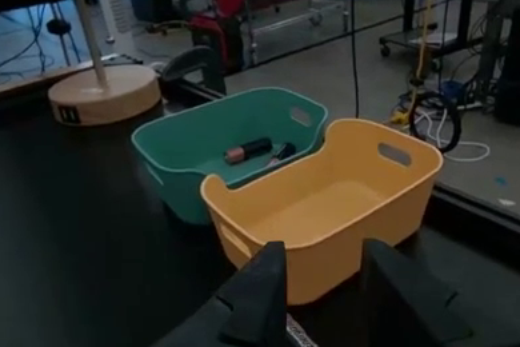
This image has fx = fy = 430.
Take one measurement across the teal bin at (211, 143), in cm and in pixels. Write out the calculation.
Physical size: about 16.1 cm
Opposite edges: (152, 186), (318, 103)
Apparent size = sqrt((318 - 152)^2 + (186 - 103)^2) = 186 px
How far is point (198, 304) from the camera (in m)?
0.281
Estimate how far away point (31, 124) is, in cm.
55.1
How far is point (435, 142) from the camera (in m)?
2.048
